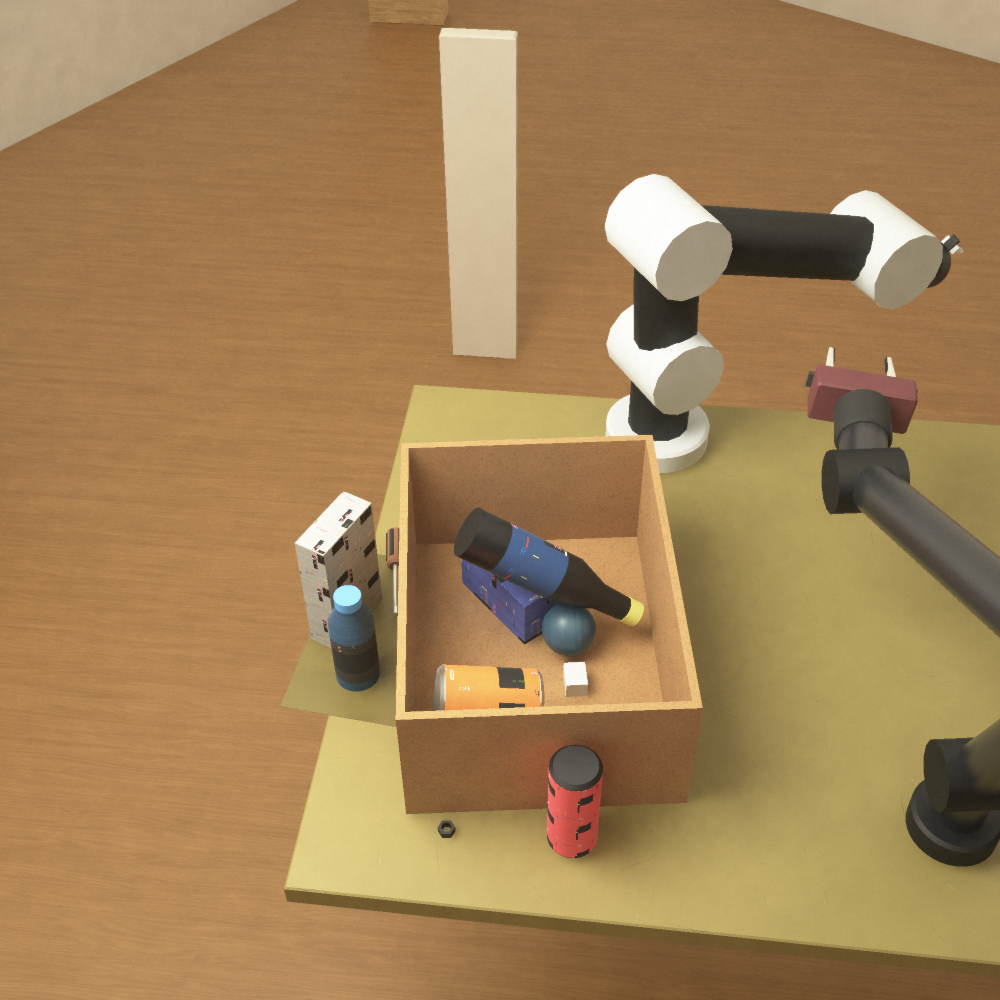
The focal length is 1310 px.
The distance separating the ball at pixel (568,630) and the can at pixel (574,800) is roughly twenty-six centimetres.
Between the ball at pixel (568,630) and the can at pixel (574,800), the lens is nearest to the can.
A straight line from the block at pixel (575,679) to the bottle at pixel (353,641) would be twenty-six centimetres long.
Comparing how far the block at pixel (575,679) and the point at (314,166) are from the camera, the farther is the point at (314,166).
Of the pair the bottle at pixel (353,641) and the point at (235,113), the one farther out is the point at (235,113).
